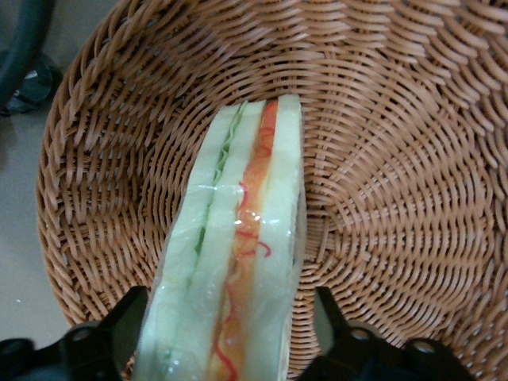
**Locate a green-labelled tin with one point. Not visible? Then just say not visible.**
not visible

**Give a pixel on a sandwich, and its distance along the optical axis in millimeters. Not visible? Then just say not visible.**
(x=238, y=239), 121 millimeters

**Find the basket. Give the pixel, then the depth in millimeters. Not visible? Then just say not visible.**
(x=396, y=159), 173 millimeters

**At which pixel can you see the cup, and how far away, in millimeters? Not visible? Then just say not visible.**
not visible

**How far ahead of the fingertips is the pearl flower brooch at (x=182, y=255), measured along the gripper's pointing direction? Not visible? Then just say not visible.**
not visible

